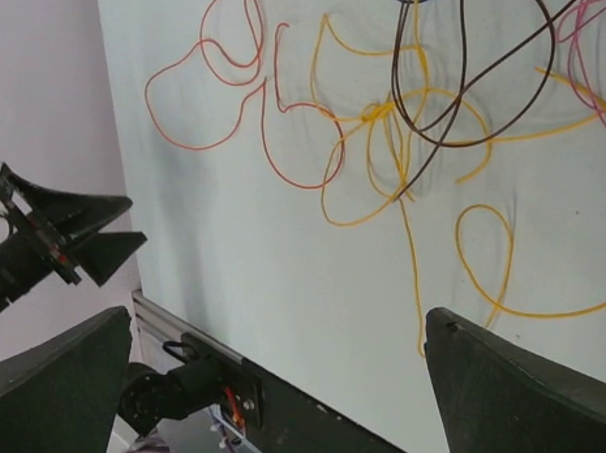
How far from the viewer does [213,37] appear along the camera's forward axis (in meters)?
0.53

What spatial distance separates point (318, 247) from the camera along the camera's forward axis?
46.3cm

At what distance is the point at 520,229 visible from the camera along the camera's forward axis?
310 mm

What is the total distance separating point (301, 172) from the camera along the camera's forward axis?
18.19 inches

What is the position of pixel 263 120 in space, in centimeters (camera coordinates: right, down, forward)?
(-3.8, -10.1, 49.2)

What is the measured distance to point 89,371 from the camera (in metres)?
0.11

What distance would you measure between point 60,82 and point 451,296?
0.71 meters

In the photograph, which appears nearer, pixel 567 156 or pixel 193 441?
pixel 567 156

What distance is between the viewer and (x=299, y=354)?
52.3 centimetres

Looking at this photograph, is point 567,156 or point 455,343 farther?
point 567,156

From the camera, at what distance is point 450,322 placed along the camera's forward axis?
0.13m

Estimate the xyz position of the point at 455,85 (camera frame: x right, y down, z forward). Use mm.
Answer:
(95, -88, 327)

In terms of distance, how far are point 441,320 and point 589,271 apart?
0.19m

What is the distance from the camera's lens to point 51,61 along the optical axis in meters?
0.78

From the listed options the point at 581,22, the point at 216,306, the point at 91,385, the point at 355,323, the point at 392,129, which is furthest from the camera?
the point at 216,306

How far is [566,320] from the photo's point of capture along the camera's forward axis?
0.974ft

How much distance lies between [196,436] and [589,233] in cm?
69.8

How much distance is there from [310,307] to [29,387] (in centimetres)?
41.1

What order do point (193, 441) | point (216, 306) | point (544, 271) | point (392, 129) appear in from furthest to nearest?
point (193, 441) > point (216, 306) > point (392, 129) > point (544, 271)

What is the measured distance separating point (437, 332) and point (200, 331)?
0.61 metres

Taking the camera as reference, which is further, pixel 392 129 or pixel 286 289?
pixel 286 289

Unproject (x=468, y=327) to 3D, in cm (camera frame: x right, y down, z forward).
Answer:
(3.9, 2.4, 12.2)

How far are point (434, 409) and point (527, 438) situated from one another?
0.32 metres
